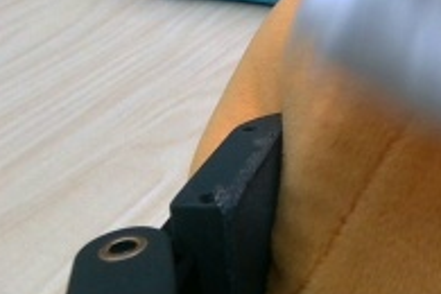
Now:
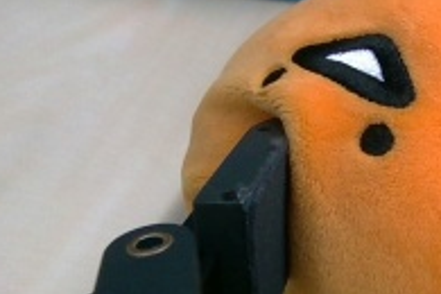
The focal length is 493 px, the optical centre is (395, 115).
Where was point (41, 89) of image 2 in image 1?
[212, 108]
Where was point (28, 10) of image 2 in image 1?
[209, 39]
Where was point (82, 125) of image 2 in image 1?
hidden
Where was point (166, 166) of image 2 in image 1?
hidden
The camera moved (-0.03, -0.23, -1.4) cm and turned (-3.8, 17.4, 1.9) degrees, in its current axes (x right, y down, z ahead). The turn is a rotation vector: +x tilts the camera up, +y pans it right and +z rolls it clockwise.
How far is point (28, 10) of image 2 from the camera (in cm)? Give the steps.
In image 1: (209, 39)
Lens distortion: too large to triangulate
Depth ≈ 23.9 cm
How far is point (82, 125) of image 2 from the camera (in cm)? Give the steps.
In image 1: hidden, so can't triangulate
Depth ≈ 20.1 cm
